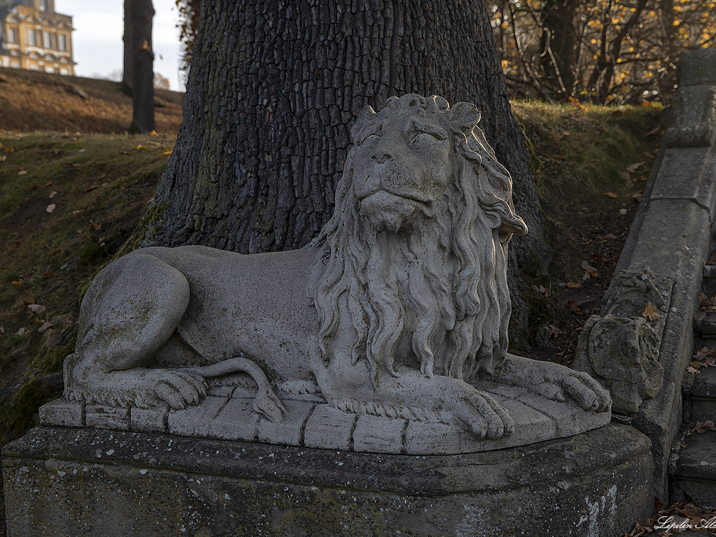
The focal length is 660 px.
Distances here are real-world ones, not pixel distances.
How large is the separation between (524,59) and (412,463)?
9.17 metres

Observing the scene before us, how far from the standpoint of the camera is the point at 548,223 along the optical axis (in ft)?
18.4

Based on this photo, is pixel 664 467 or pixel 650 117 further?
pixel 650 117

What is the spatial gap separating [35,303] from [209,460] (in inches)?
132

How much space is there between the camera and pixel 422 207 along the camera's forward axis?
9.01ft

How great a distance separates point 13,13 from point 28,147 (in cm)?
6842

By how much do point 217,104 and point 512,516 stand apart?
3.44 meters

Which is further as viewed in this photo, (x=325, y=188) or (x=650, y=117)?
(x=650, y=117)

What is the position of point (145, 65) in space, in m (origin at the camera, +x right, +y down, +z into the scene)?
(-4.34, -4.15, 13.46)

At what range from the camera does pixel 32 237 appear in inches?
256

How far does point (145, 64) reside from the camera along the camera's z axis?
1346 cm

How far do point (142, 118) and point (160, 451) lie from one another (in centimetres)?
1196

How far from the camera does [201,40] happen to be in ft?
16.3

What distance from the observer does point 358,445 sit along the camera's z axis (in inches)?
107

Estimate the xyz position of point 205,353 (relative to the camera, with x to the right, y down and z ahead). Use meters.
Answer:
(-0.75, 0.42, 3.26)

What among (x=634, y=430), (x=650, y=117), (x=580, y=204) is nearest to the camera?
(x=634, y=430)

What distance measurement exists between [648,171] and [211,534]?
5.46 metres

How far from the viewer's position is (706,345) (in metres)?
4.34

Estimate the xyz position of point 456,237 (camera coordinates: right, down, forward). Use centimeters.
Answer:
(42, -13, 285)

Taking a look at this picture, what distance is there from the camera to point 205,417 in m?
2.94

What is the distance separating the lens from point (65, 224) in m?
6.46

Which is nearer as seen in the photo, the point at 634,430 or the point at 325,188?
the point at 634,430

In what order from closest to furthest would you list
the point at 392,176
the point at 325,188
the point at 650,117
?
the point at 392,176
the point at 325,188
the point at 650,117
